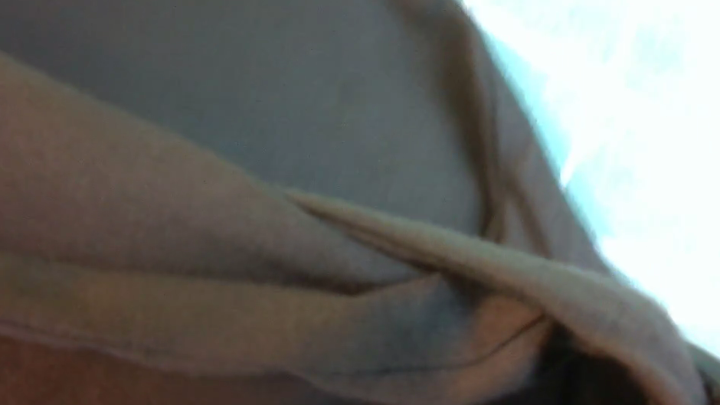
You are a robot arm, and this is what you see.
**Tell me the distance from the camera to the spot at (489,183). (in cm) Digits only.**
17.9

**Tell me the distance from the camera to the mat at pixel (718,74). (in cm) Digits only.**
20.8

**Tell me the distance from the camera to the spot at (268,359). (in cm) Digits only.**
15.5

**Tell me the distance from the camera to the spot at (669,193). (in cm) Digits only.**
19.9

